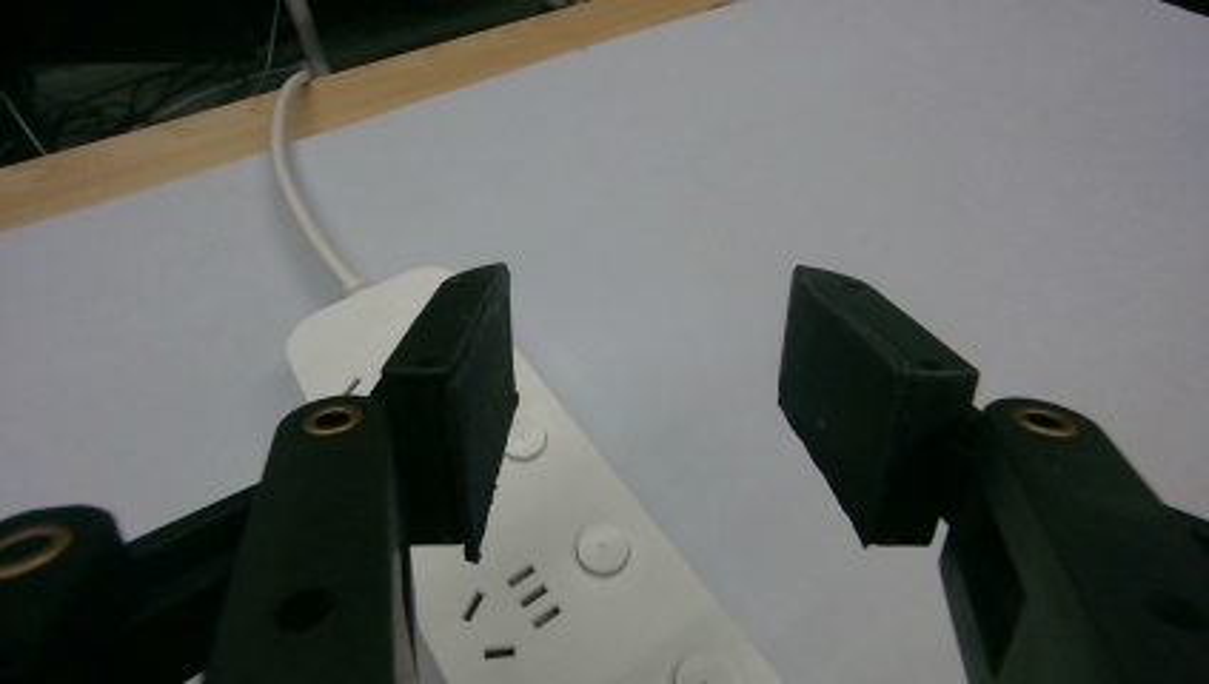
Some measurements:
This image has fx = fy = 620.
Q: Measured side to side, is the round button at pixel [603, 548] larger than 1.1 inches? (yes/no)
A: no
